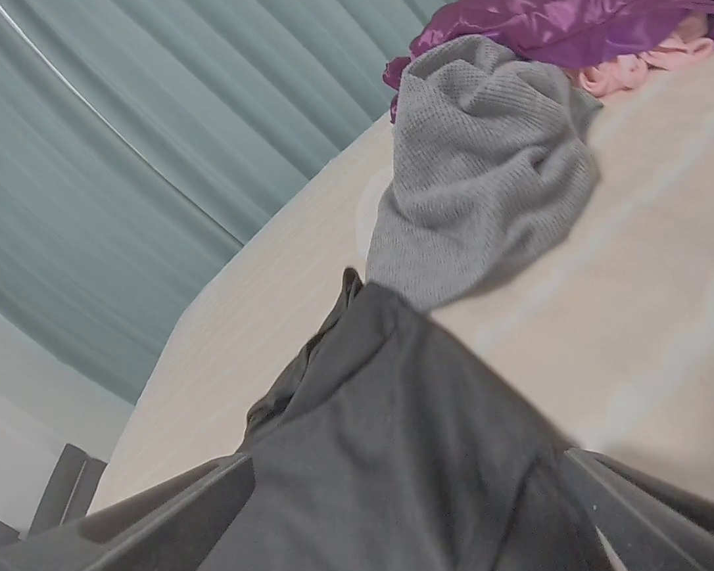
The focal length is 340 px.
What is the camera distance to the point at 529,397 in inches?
5.22

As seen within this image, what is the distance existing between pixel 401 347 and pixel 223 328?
1.668 ft

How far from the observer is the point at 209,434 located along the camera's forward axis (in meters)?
0.363

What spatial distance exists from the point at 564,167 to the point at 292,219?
0.723 metres

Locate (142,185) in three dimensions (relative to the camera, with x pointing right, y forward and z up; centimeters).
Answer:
(-100.3, 143.4, 45.9)

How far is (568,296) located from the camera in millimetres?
148

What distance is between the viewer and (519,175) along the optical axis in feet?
0.518

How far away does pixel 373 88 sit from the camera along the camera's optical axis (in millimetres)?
1281

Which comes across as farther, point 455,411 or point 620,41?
point 620,41

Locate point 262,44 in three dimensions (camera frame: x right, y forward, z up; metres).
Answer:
(-0.388, 1.153, 0.932)

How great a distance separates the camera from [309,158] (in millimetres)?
1421

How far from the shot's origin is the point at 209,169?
1.405 m

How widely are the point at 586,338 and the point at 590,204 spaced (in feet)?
0.309

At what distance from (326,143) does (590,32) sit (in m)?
1.283

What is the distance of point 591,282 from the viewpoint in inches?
5.63

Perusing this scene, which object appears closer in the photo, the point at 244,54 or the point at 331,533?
the point at 331,533

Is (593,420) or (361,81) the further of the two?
(361,81)

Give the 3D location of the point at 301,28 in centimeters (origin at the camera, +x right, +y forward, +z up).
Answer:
(-23.8, 113.2, 98.6)

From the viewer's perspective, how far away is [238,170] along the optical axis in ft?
4.662

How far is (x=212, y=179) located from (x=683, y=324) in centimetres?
161.3

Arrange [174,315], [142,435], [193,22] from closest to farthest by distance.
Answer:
[142,435] → [193,22] → [174,315]

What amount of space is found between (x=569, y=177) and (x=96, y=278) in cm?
219.3

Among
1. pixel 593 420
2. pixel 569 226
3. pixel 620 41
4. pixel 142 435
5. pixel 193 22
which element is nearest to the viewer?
pixel 593 420
